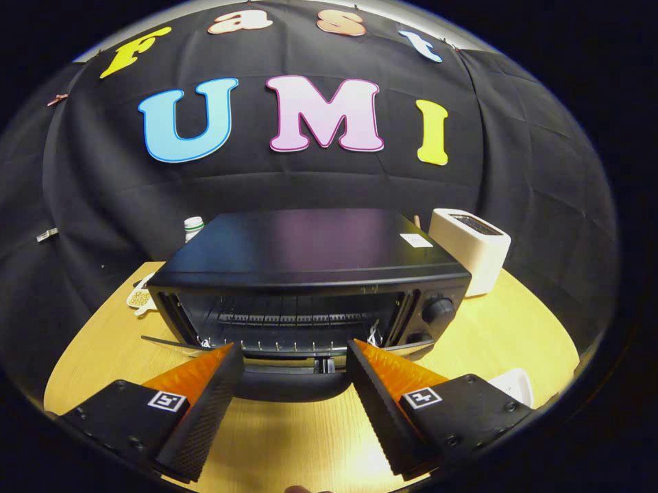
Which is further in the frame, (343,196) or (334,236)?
(343,196)

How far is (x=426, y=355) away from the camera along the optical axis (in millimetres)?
294

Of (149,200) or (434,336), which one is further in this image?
(149,200)

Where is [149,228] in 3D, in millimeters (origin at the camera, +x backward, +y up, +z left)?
(-571, 78, 588)

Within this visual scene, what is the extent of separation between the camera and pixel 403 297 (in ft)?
0.694

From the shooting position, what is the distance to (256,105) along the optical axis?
19.99 inches

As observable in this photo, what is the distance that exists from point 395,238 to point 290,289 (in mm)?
158

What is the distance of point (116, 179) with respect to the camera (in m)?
0.448

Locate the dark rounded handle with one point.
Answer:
[291, 389]

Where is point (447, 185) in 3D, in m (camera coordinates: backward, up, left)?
(-0.803, 0.288, -0.494)

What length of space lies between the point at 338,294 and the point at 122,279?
910 millimetres

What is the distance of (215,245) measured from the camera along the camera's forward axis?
0.818 feet

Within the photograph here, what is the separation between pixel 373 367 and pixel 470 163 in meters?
1.048

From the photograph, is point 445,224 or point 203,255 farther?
point 445,224

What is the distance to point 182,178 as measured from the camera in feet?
1.783

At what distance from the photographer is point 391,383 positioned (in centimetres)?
8.7

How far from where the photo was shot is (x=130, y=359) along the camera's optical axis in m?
0.227

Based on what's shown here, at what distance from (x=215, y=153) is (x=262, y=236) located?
0.468 meters
